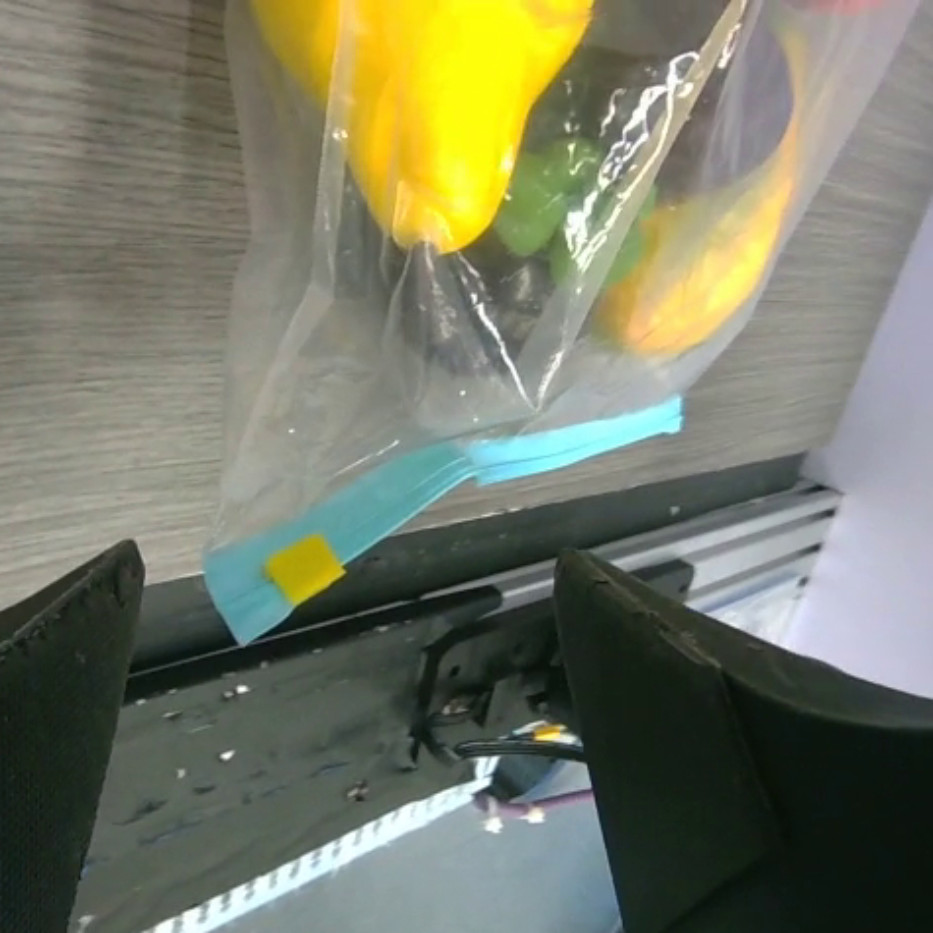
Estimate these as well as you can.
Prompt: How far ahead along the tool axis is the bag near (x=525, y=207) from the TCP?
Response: Roughly 73 millimetres ahead of the tips.

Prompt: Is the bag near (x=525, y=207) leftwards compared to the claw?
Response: no

